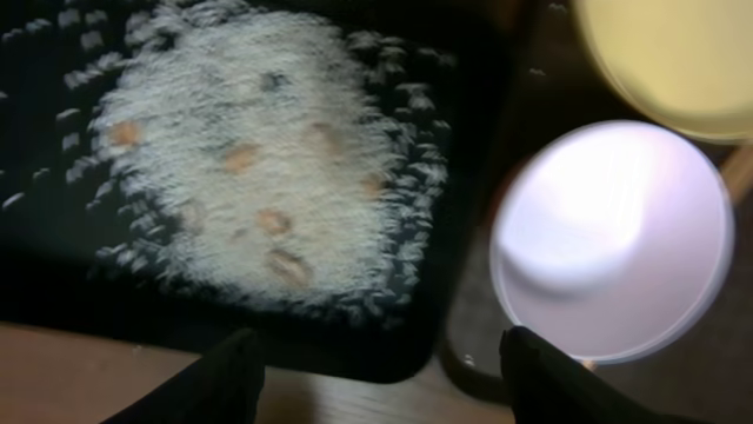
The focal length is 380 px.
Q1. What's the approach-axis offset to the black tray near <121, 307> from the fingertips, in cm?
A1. Roughly 8.9 cm.

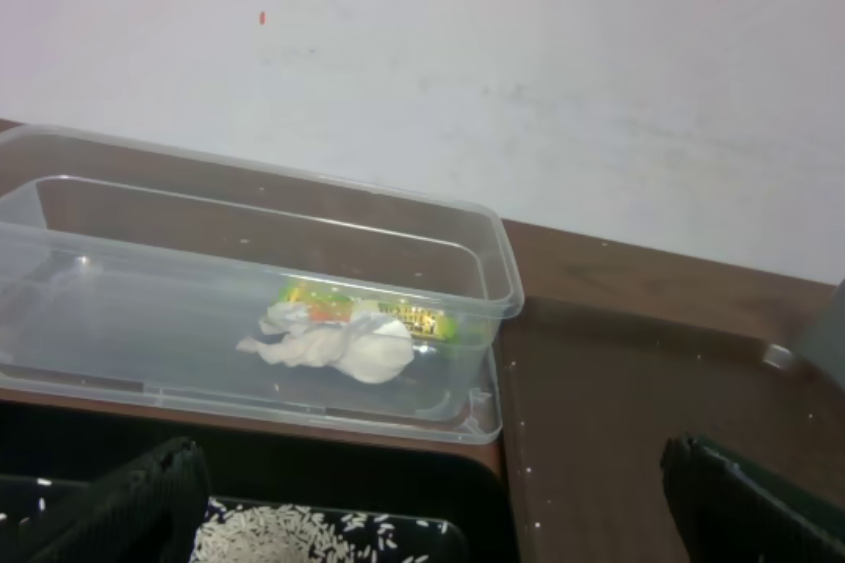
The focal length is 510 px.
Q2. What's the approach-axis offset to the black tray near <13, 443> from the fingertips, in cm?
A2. Roughly 10.5 cm.

